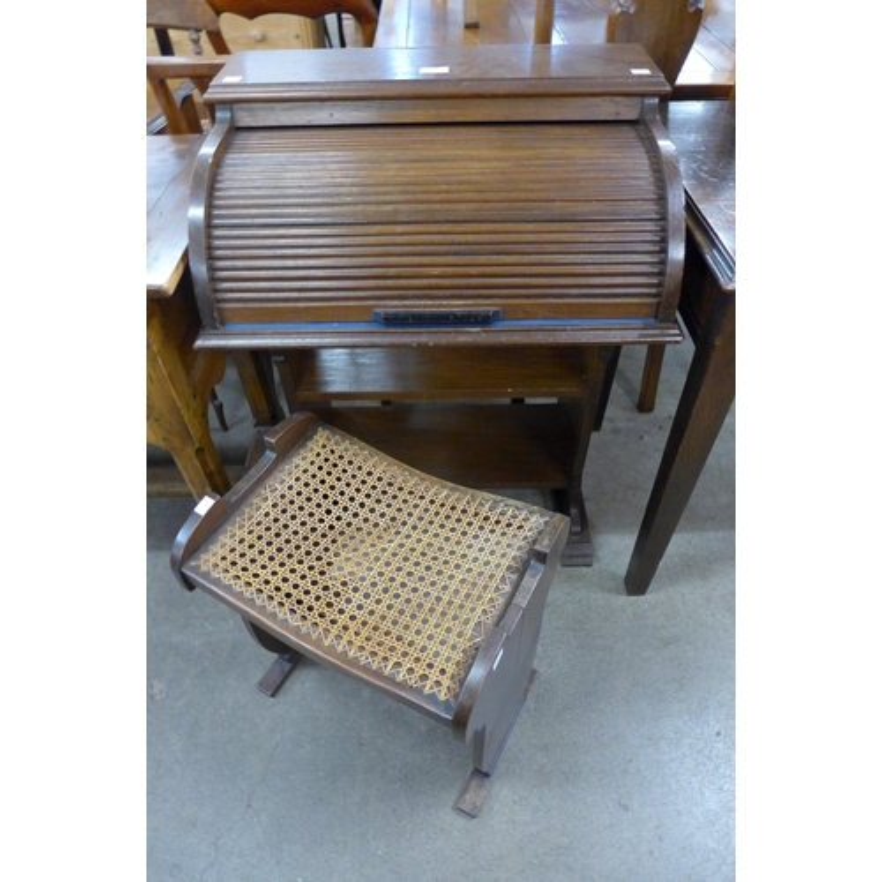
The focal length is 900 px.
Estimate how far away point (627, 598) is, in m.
1.779
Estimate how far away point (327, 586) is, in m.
1.284
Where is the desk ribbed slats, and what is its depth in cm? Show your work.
Location: (436, 219)
Opposite edges: (207, 223), (665, 216)
Size in the image = √((665 − 207)² + (223 − 216)²) = 458 px
True size ≈ 66.7 cm
Distance from the camera = focal length × true size ÷ size in the image = 900 × 66.7 ÷ 458 = 131.1 cm
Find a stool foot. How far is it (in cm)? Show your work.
Location: (494, 754)
Opposite edges: (463, 812), (535, 669)
Size in the image = √((535 − 463)² + (812 − 669)²) = 160 px
True size ≈ 26.6 cm
Distance from the camera = focal length × true size ÷ size in the image = 900 × 26.6 ÷ 160 = 149.6 cm
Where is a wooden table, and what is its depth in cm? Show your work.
Location: (702, 323)
Opposite edges: (642, 591), (724, 101)
Size in the image = √((724 − 642)² + (591 − 101)²) = 497 px
True size ≈ 75.5 cm
Distance from the camera = focal length × true size ÷ size in the image = 900 × 75.5 ÷ 497 = 136.7 cm
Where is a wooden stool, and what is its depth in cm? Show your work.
Location: (383, 579)
Opposite edges: (210, 494), (531, 660)
Size in the image = √((531 − 210)² + (660 − 494)²) = 361 px
True size ≈ 52.6 cm
Distance from the camera = focal length × true size ÷ size in the image = 900 × 52.6 ÷ 361 = 131.1 cm
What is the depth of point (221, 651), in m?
1.711
